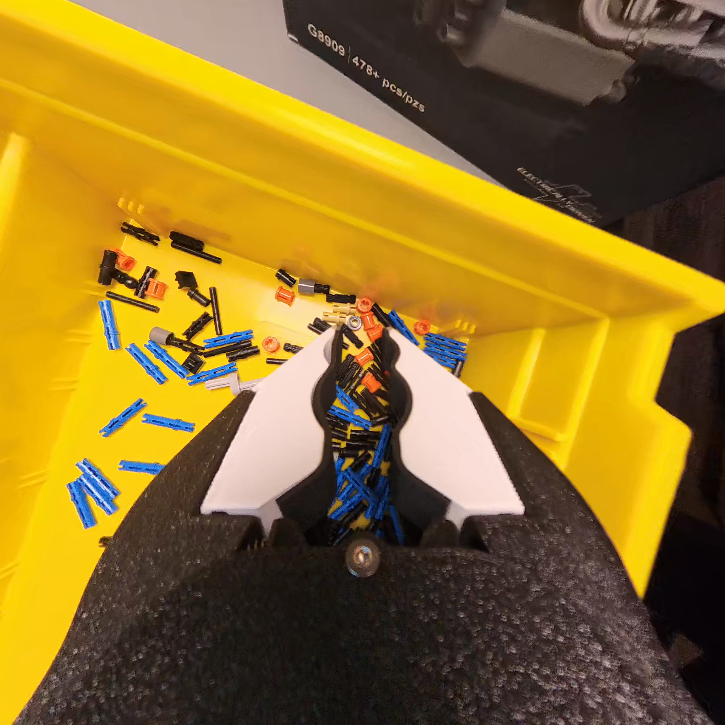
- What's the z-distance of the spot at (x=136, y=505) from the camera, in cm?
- 6.4 centimeters
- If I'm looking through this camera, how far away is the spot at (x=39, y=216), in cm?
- 10.9 centimeters
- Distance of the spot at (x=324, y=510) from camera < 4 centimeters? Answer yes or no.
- no
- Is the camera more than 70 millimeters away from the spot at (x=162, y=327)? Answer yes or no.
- yes
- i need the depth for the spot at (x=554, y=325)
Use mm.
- 115 millimeters
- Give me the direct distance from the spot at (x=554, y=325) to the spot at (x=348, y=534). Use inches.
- 5.4 inches
